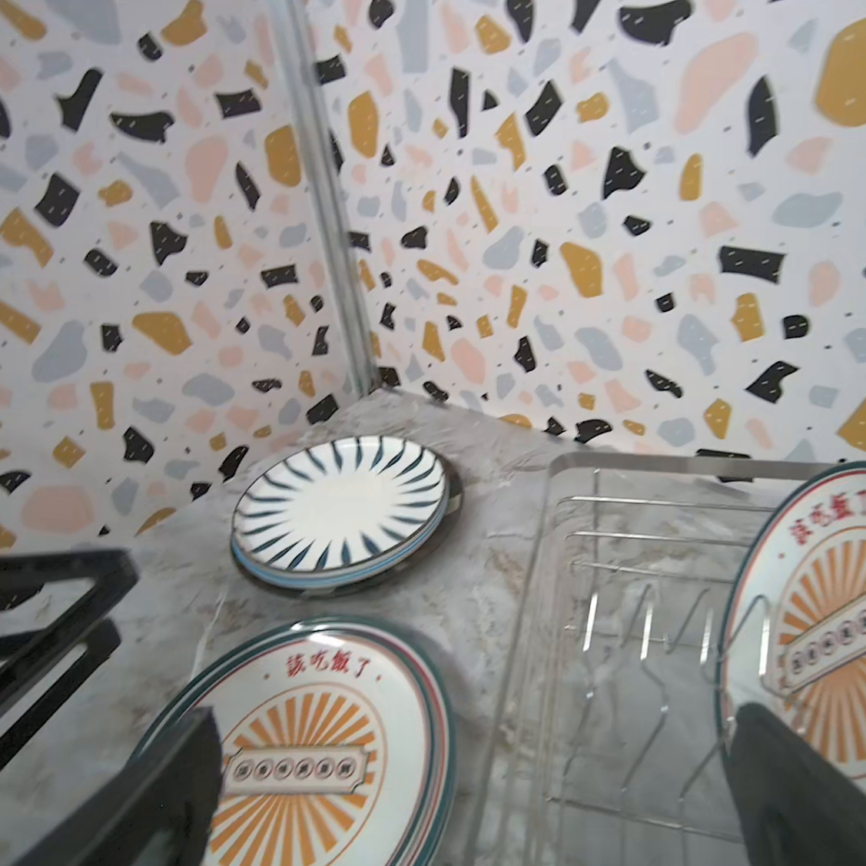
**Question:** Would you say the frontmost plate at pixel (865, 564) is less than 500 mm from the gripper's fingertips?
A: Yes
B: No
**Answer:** A

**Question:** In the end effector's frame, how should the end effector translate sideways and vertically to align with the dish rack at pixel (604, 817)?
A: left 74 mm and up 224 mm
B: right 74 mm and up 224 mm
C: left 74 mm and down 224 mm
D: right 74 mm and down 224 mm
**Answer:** D

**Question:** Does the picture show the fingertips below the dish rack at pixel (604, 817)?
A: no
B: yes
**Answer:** A

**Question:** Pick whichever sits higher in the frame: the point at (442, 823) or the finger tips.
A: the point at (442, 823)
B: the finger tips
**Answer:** B

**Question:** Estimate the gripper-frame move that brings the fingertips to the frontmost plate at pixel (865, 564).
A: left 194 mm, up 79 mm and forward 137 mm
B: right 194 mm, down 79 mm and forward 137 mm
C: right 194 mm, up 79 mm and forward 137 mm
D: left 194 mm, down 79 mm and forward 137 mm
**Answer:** B

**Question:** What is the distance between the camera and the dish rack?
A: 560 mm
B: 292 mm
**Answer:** B

